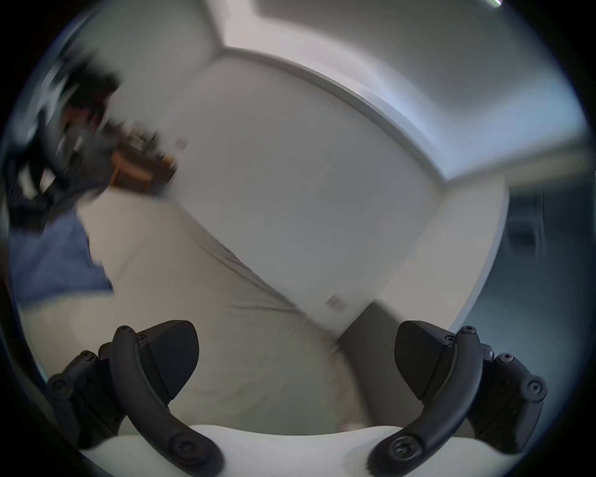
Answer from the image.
Work out how far pixel (414, 285) is from pixel (270, 261). Report lengths in meters. No need to be exact. 1.2
how about pixel (339, 87), is it farther than 0.8 m from the camera yes
How far is pixel (206, 220) from pixel (352, 246)? Report lengths in meters. No need to be exact. 1.3
If you stretched a string from pixel (283, 87) straight to pixel (305, 208), how long would it be? Report lengths in meters. No need to be exact. 1.3
From where this photo was taken, how far away is pixel (352, 246)? Report lengths in meters. No need to be exact. 1.5
